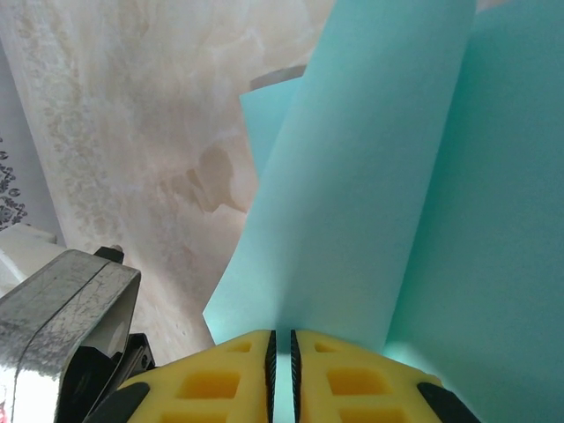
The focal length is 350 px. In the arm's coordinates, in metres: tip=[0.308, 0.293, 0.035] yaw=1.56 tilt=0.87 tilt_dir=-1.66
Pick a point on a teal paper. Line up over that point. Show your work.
Teal paper: at (478, 319)
Spot straight below the gripper: (288, 343)
Offset right in the image ≈ 0.037 m
Offset up in the image ≈ 0.017 m
Image right, in the arm's axes = (cos(yaw), sin(yaw)) = (cos(1.56), sin(1.56)) = (0.011, 1.000)
Image up, in the arm's axes = (-sin(yaw), cos(yaw)) = (-1.000, 0.011)
Move = offset right × image right + offset up × image up = 0.037 × (0.011, 1.000) + 0.017 × (-1.000, 0.011) = (-0.017, 0.037) m
Goal = tip + move = (0.308, 0.293) + (-0.017, 0.037) = (0.291, 0.330) m
Length of the move = √((-0.017)² + 0.037²) = 0.041 m
Lined up before the move (within 0.02 m)? 0.041 ≥ 0.02, so no
